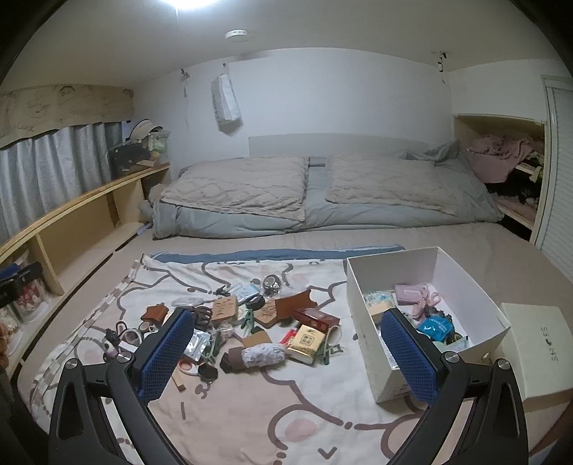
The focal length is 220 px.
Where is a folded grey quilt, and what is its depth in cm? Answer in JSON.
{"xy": [322, 200], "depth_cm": 97.0}
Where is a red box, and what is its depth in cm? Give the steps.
Location: (317, 317)
Edge pixels: (295, 311), (335, 327)
Apparent size = √((335 − 295)² + (327 − 311)²) = 43 px
Actual size ≈ 8.9 cm
Depth = focal length × actual size / apparent size = 220 × 8.9 / 43 = 45.5 cm
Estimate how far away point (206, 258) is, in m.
0.713
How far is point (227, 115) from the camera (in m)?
1.019
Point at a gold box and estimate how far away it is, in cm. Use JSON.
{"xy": [307, 342], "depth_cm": 39.0}
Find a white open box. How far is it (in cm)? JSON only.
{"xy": [426, 265], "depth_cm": 50.0}
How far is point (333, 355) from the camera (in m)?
0.384
